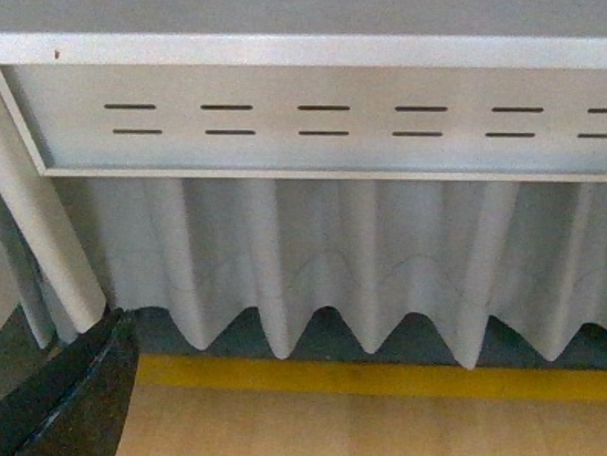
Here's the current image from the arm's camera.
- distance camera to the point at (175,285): 74 cm
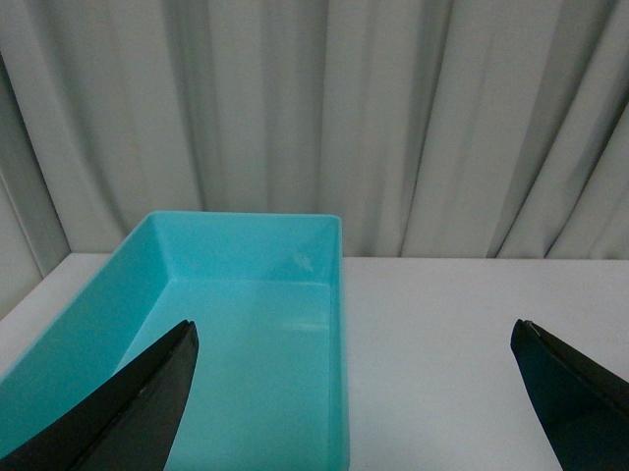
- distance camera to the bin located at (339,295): 36 cm
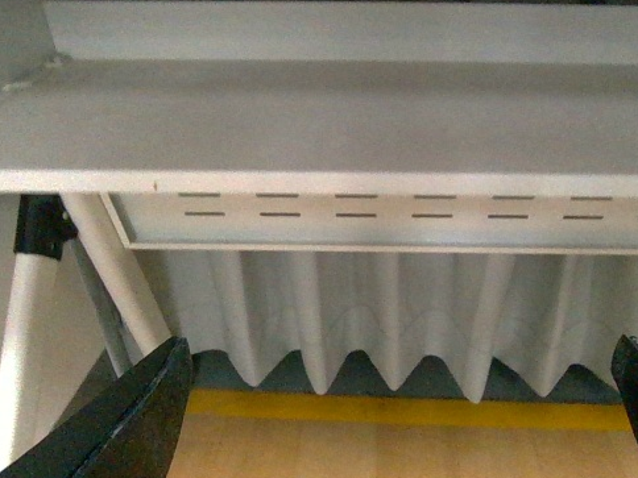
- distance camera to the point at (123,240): 56 cm
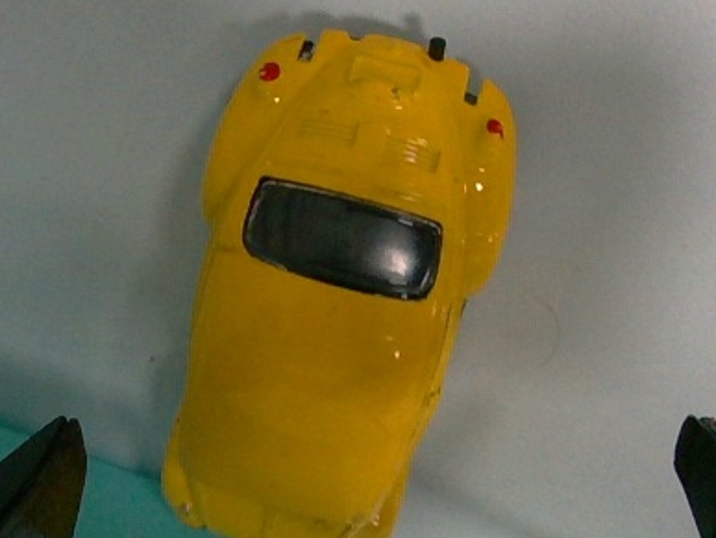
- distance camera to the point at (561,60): 11 cm
